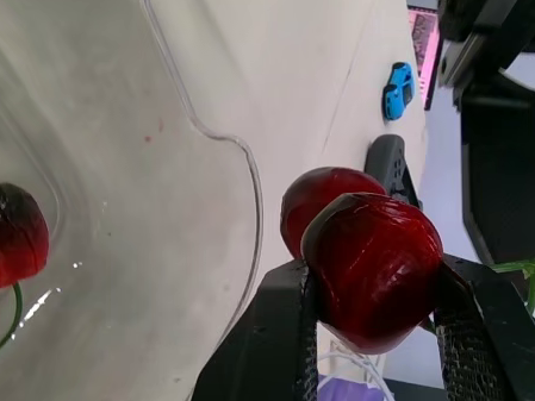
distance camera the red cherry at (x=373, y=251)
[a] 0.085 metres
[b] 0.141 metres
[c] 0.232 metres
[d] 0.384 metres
[a]
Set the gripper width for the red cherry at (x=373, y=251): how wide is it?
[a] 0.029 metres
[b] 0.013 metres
[a]
